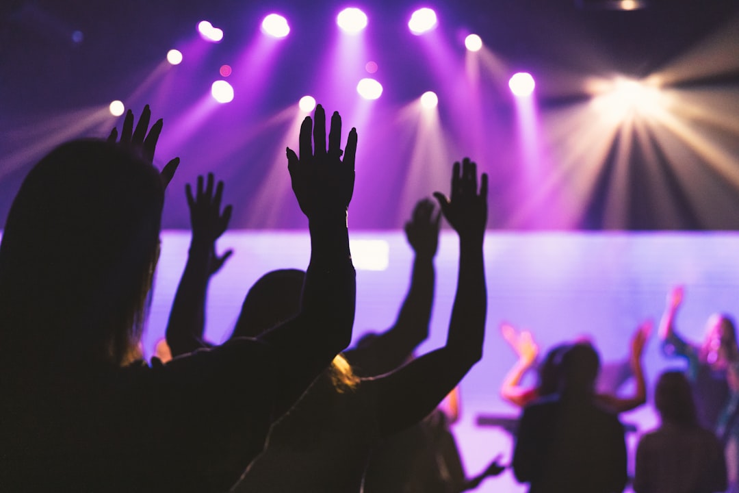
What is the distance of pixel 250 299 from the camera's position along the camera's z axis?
1.28m

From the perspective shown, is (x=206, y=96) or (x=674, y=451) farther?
(x=206, y=96)

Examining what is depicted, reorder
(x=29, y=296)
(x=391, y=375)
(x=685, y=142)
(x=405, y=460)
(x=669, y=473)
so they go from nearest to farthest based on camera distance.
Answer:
(x=29, y=296) → (x=391, y=375) → (x=405, y=460) → (x=669, y=473) → (x=685, y=142)

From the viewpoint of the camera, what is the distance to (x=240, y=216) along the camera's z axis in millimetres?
4965

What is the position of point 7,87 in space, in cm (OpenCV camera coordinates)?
(-298, -131, 479)

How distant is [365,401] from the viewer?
1169 mm

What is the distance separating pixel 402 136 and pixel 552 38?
1.37 metres

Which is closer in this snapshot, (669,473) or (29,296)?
(29,296)

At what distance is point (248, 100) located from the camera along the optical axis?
4949 millimetres

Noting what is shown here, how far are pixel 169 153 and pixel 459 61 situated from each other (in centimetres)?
259

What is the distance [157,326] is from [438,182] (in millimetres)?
2619

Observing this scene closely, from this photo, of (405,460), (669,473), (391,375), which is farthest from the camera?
(669,473)

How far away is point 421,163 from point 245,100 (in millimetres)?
1586

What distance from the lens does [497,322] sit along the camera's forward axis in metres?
4.62

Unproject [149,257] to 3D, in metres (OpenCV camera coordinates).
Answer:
(-0.30, 0.02, 0.78)

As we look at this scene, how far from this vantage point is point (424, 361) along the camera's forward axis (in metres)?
1.21

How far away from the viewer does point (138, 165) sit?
0.80 metres

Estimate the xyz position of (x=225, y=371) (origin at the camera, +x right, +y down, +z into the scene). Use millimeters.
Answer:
(-178, 154, 718)

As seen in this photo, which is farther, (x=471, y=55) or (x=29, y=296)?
(x=471, y=55)

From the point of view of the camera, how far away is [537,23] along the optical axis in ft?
14.3

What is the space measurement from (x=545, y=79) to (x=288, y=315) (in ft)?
13.0

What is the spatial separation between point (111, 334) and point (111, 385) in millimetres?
66

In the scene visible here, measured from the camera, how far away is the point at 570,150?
4711 mm
